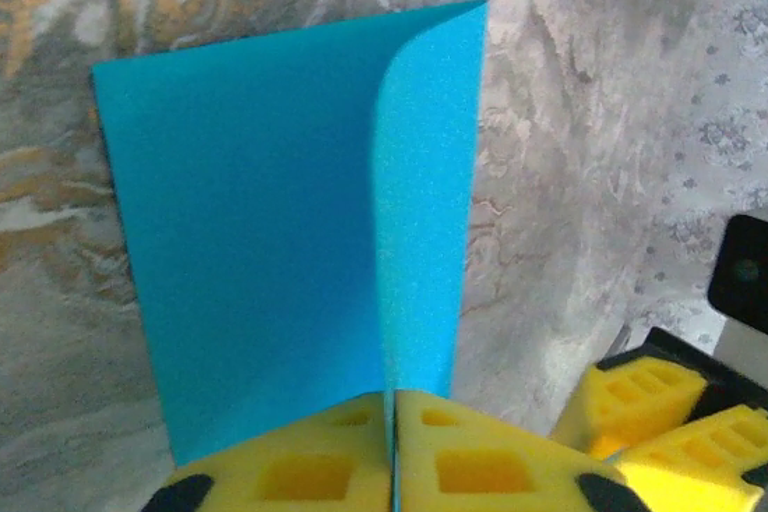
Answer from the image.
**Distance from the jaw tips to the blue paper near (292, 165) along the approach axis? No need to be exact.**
roughly 1 centimeter

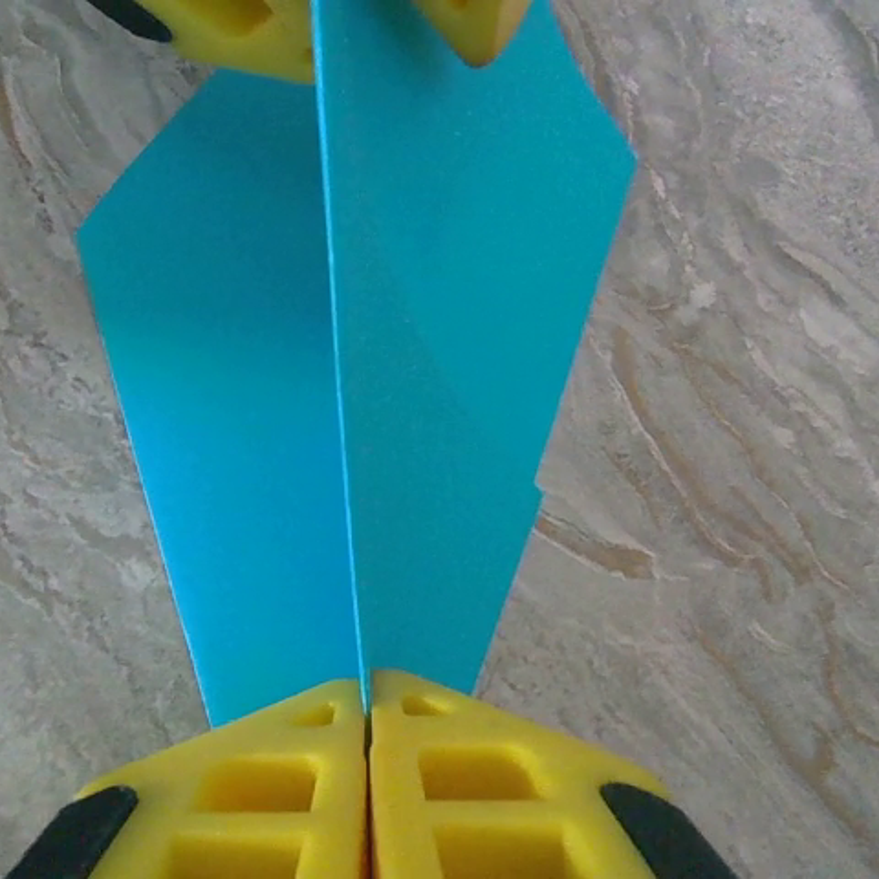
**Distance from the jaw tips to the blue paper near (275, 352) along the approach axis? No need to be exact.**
roughly 5 centimeters

